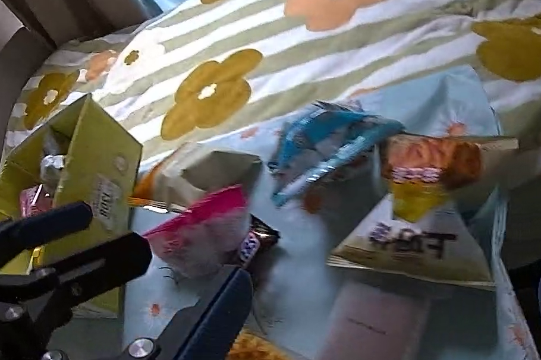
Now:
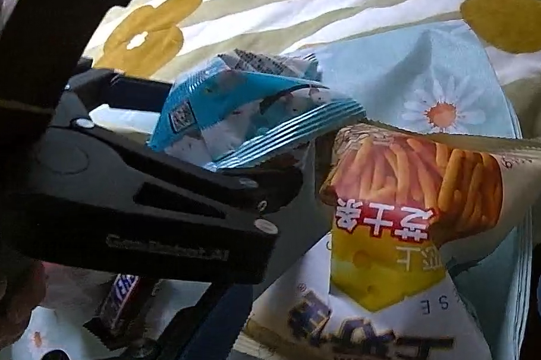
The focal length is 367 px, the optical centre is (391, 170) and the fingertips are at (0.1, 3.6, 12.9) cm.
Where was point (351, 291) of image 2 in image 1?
[402, 215]
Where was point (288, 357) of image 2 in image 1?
[367, 265]
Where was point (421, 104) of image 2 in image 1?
[443, 125]
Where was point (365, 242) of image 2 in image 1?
[408, 187]
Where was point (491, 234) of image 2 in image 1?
[477, 185]
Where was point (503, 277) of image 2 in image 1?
[491, 216]
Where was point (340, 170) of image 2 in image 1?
[394, 156]
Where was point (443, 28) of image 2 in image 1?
[456, 72]
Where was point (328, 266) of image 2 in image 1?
[390, 205]
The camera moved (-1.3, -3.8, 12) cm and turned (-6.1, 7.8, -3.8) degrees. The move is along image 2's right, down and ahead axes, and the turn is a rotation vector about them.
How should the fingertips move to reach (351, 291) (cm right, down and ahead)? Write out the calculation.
Same point in image 1: (402, 215)
Lens distortion: small
Without the rotation = (402, 215) rotated by (6.1, -7.8, 3.8) degrees = (350, 175)
Disparity in y = 175 - 291 = -116 px
Pixels from centre = 175 - 170 = 5 px
Depth = (focal length * move down - pixels from centre * move ahead) / disparity = (367 * (-3.8) - 5 * 12) / (-116) = (-1394.6 - 60) / (-116) = -1454.6 / (-116) = 12.5 cm
Right of the camera: about -1.4 cm
Down from the camera: about 4.3 cm
From the fingertips = (right, down, depth) - fingertips = (-1.4, 4.3, 12.5) - (0.1, 3.6, 12.9) = (-1.5, 0.7, -0.4) cm
Between the fingers? yes
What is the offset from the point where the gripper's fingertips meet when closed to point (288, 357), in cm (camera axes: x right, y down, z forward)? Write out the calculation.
Same point in image 1: (367, 265)
Lens distortion: too large to triangulate
Depth by eye: about 12.7 cm
Right of the camera: about -4.1 cm
Down from the camera: about 7.4 cm
From the fingertips = (right, down, depth) - fingertips = (-4.1, 7.4, 12.7) - (0.1, 3.6, 12.9) = (-4.2, 3.8, -0.2) cm
Between the fingers? no
